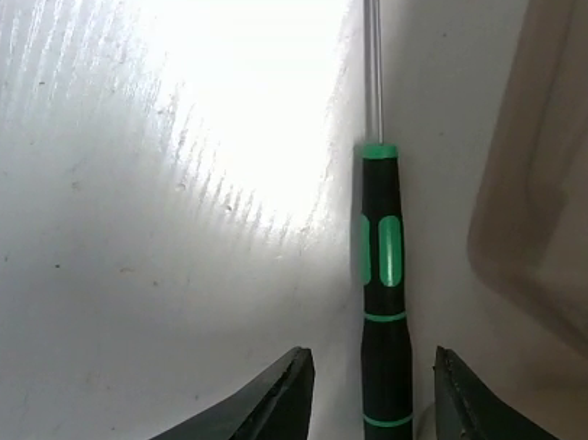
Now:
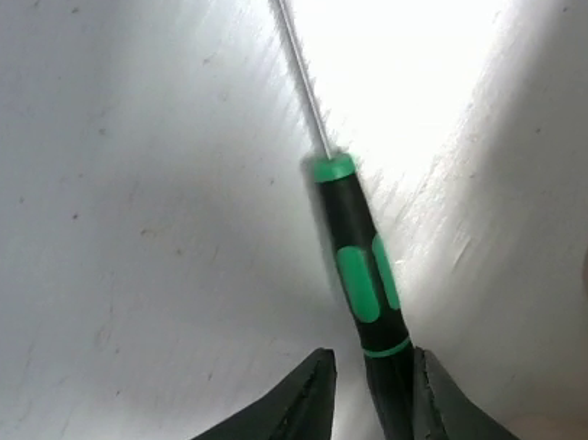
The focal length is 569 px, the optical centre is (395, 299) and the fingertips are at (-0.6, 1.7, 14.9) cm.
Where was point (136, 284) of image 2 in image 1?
[120, 319]
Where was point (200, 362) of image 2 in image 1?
[186, 385]
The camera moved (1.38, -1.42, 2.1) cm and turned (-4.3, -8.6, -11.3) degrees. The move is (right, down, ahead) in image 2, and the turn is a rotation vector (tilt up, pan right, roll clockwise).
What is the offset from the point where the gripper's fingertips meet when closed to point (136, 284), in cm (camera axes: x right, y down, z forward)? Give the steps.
Match in image 1: (120, 319)
Lens distortion: small
Without the rotation = (120, 319) rotated by (4.3, 8.6, 11.3) degrees = (223, 233)
Parallax in x = 223 - 136 = 87 px
Pixels from centre = 223 - 395 = -172 px
Depth = (focal length · move right - pixels from centre · move ahead) / parallax = (569 · 1.38 - (-172) · 2.1) / 87 = (785.22 - (-361.2)) / 87 = 1146.42 / 87 = 13.2 cm
Right of the camera = (x - centre x) · depth / focal length = (136 - 395) · 13.2 / 569 = -6.0 cm
Down from the camera = (y - centre y) · depth / focal length = (284 - 299) · 13.2 / 569 = -0.3 cm
From the fingertips = (right, down, depth) - fingertips = (-6.0, -0.3, 13.2) - (-0.6, 1.7, 14.9) = (-5.4, -2.0, -1.7) cm
Would closing now pinch that exact spot? no
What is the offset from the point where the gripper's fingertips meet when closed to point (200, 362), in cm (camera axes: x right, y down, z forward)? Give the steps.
Match in image 1: (186, 385)
Lens distortion: small
Without the rotation = (186, 385) rotated by (4.3, 8.6, 11.3) degrees = (271, 307)
Parallax in x = 271 - 200 = 71 px
Pixels from centre = 271 - 395 = -124 px
Depth = (focal length · move right - pixels from centre · move ahead) / parallax = (569 · 1.38 - (-124) · 2.1) / 71 = (785.22 - (-260.4)) / 71 = 1045.62 / 71 = 14.7 cm
Right of the camera = (x - centre x) · depth / focal length = (200 - 395) · 14.7 / 569 = -5.0 cm
Down from the camera = (y - centre y) · depth / focal length = (362 - 299) · 14.7 / 569 = 1.6 cm
From the fingertips = (right, down, depth) - fingertips = (-5.0, 1.6, 14.7) - (-0.6, 1.7, 14.9) = (-4.4, -0.1, -0.2) cm
Would closing now pinch that exact spot? maybe
